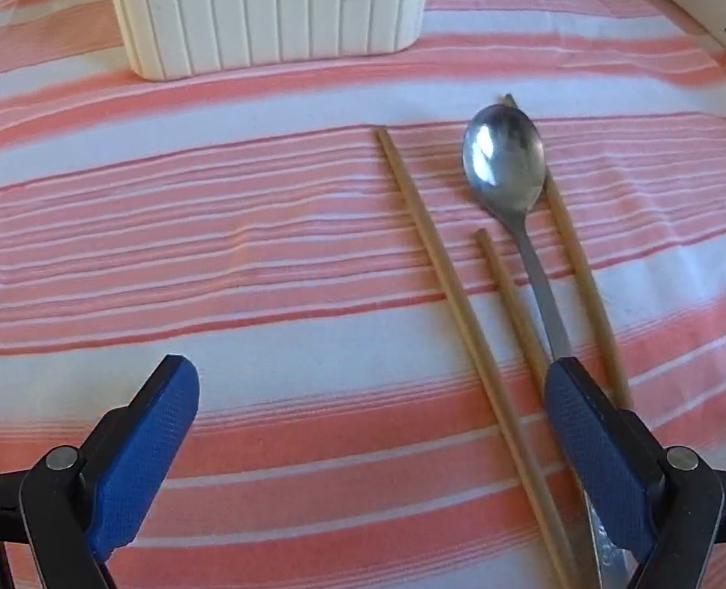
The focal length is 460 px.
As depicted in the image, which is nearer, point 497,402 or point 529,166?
point 497,402

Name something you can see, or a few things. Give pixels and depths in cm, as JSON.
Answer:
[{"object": "striped cloth", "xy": [148, 226], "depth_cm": 15.3}, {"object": "steel spoon", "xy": [505, 174], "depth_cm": 16.1}]

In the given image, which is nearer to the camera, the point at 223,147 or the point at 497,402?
the point at 497,402

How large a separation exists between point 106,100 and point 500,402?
0.701 feet

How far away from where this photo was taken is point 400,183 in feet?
0.553

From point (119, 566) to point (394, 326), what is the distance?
110 mm

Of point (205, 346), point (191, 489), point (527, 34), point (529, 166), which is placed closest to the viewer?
point (191, 489)

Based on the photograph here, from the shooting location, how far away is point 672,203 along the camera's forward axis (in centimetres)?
17.6

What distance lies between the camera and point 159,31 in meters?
0.171

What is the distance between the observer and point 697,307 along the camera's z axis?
150 mm

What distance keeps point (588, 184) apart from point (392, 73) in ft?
0.345

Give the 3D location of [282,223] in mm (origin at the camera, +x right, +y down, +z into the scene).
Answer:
(-28, -24, 157)

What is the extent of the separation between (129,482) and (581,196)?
18.3cm

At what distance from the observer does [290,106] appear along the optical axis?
0.187m

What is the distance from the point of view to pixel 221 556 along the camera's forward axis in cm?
10.5

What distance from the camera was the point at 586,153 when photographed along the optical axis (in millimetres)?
186

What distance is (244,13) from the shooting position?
0.174 meters

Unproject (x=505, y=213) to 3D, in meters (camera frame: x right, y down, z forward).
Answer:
(0.053, -0.029, 0.164)
